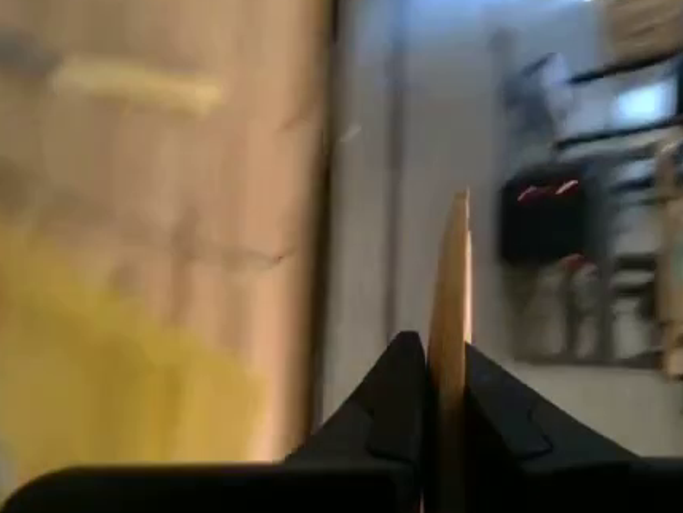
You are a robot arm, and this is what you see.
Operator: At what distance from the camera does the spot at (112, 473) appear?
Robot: It's roughly 3.6 centimeters from the lens.
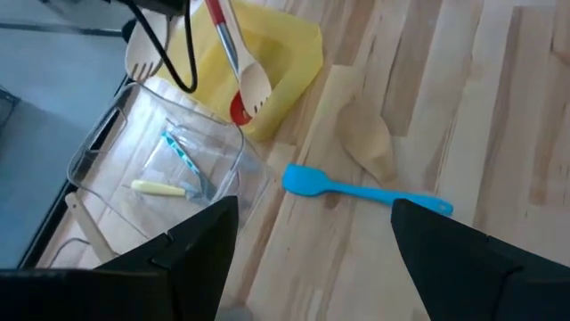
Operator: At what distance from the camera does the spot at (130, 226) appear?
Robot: It's roughly 46.1 centimeters from the lens.
